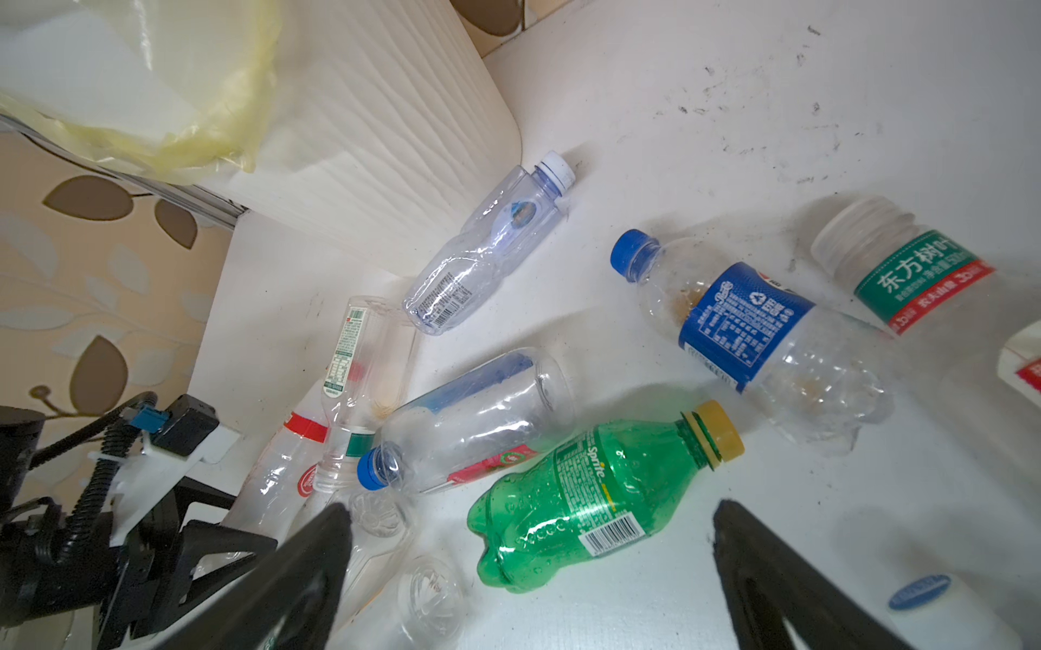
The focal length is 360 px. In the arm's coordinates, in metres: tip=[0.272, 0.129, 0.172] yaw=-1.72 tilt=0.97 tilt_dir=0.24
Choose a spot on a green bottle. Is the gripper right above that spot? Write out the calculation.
Green bottle: pixel (597, 490)
Where the gripper would land: (637, 507)
Gap right in the picture ≈ -0.019 m
Gap up in the picture ≈ 0.007 m
Picture right, in the arm's axes = (cos(yaw), sin(yaw)) = (cos(-1.72), sin(-1.72)) = (-0.149, -0.989)
Picture up, in the arm's axes = (-sin(yaw), cos(yaw)) = (0.989, -0.149)
Move = gap right · picture right + gap up · picture up = -0.019 · (-0.149, -0.989) + 0.007 · (0.989, -0.149) = (0.010, 0.018) m
Target = tip + move = (0.272, 0.129) + (0.010, 0.018) = (0.282, 0.147) m
Distance to move = √(0.010² + 0.018²) = 0.021 m
Lined up (within 0.02 m)? 0.021 ≥ 0.02, so no
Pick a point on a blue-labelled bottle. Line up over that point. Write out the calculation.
Blue-labelled bottle: pixel (743, 320)
Where the gripper would land: (637, 507)
Gap right in the picture ≈ 0.063 m
Gap up in the picture ≈ 0.081 m
Picture right, in the arm's axes = (cos(yaw), sin(yaw)) = (cos(-1.72), sin(-1.72)) = (-0.149, -0.989)
Picture up, in the arm's axes = (-sin(yaw), cos(yaw)) = (0.989, -0.149)
Move = gap right · picture right + gap up · picture up = 0.063 · (-0.149, -0.989) + 0.081 · (0.989, -0.149) = (0.071, -0.074) m
Target = tip + move = (0.272, 0.129) + (0.071, -0.074) = (0.343, 0.055) m
Distance to move = √(0.071² + (-0.074)²) = 0.103 m
Lined up before the move (within 0.02 m)? 0.103 ≥ 0.02, so no
